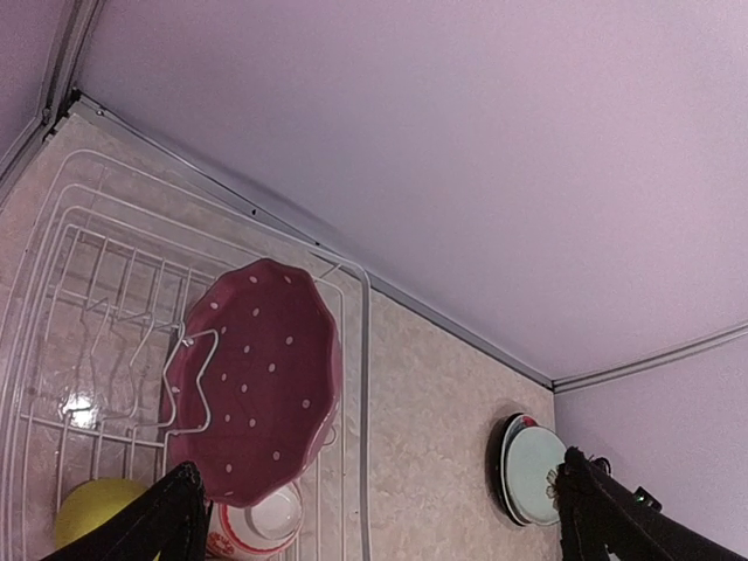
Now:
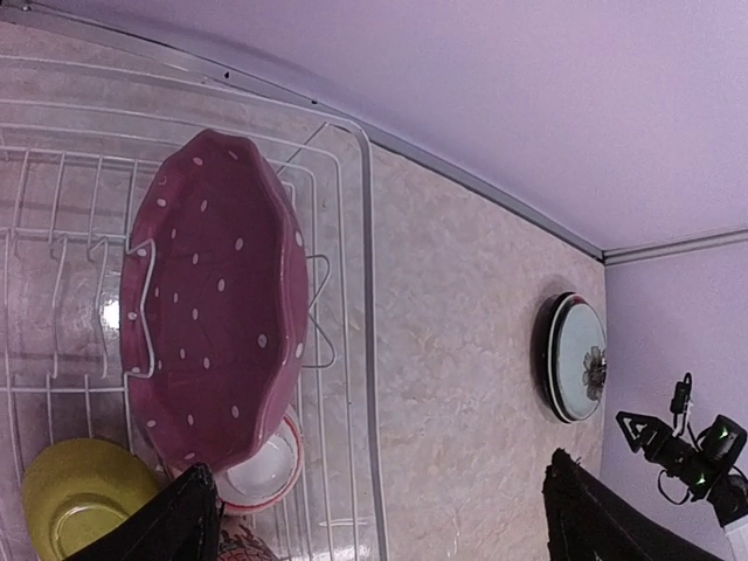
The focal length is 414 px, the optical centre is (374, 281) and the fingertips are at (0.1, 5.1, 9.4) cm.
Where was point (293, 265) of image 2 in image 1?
[337, 358]
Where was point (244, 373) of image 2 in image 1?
[287, 428]
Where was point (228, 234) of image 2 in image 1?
[279, 333]
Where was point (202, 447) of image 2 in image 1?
[237, 488]
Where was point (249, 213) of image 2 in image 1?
[300, 321]
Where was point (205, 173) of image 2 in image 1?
[258, 289]
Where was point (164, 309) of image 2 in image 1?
[210, 385]
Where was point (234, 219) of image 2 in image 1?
[285, 323]
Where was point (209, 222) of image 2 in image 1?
[261, 324]
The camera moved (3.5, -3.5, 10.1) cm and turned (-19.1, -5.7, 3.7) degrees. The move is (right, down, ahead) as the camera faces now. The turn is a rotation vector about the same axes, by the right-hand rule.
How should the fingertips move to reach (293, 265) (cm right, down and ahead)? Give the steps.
Same point in image 1: (337, 358)
Lens distortion: small
Corrected for the turn = (337, 358) rotated by (19.1, 5.7, -3.7) degrees = (379, 219)
Disparity in x = 379 - 293 = 86 px
Pixels from centre = 379 - 374 = 5 px
Depth = (focal length × move right - pixels from centre × move ahead) / disparity = (414 × 3.5 - 5 × 10.1) / 86 = (1449 - 50.5) / 86 = 1398.5 / 86 = 16.3 cm
Right of the camera = (x - centre x) × depth / focal length = (293 - 374) × 16.3 / 414 = -3.2 cm
Down from the camera = (y - centre y) × depth / focal length = (265 - 281) × 16.3 / 414 = -0.6 cm
From the fingertips = (right, down, depth) - fingertips = (-3.2, -0.6, 16.3) - (0.1, 5.1, 9.4) = (-3.3, -5.7, 6.9) cm
If I closed now, would that point be between the fingertips? no
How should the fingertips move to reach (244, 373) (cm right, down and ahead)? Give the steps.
Same point in image 1: (287, 428)
Lens distortion: small
Corrected for the turn = (287, 428) rotated by (19.1, 5.7, -3.7) degrees = (338, 287)
Disparity in x = 338 - 244 = 94 px
Pixels from centre = 338 - 374 = -36 px
Depth = (focal length × move right - pixels from centre × move ahead) / disparity = (414 × 3.5 - (-36) × 10.1) / 94 = (1449 - (-363.6)) / 94 = 1812.6 / 94 = 19.3 cm
Right of the camera ≈ -6.4 cm
Down from the camera ≈ 4.5 cm
From the fingertips = (right, down, depth) - fingertips = (-6.4, 4.5, 19.3) - (0.1, 5.1, 9.4) = (-6.5, -0.6, 9.9) cm
If I closed now, would that point be between the fingertips? no
